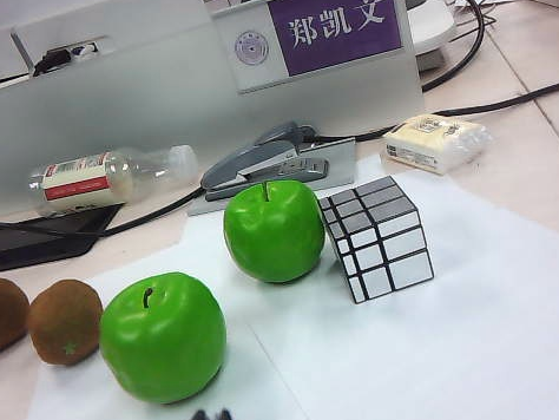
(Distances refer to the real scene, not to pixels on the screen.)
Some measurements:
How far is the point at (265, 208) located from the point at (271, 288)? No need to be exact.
7cm.
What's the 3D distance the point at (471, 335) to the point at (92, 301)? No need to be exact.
28cm.
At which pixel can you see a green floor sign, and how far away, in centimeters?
I can't see the green floor sign here.
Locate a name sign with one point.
(333, 24)
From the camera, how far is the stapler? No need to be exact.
55cm.
